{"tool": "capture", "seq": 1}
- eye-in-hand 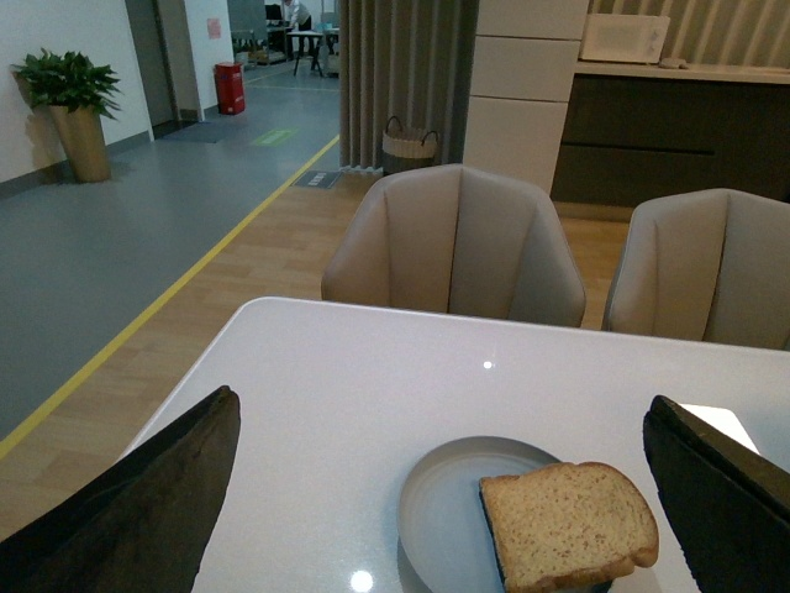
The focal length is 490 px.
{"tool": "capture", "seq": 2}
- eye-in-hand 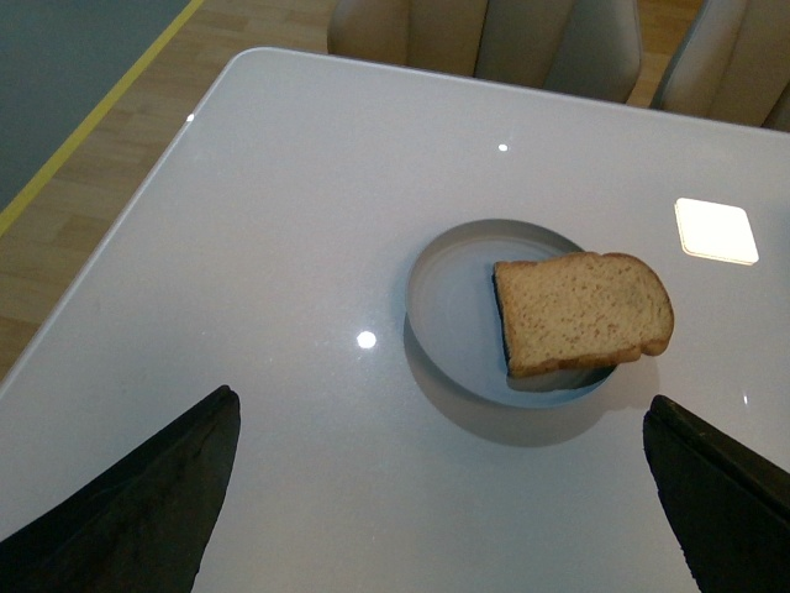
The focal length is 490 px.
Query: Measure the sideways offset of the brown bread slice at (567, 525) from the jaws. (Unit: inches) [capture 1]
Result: 5.7 inches to the right.
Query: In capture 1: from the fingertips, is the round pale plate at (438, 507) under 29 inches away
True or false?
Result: True.
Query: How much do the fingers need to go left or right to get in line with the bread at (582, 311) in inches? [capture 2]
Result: 6.1 inches to the right.
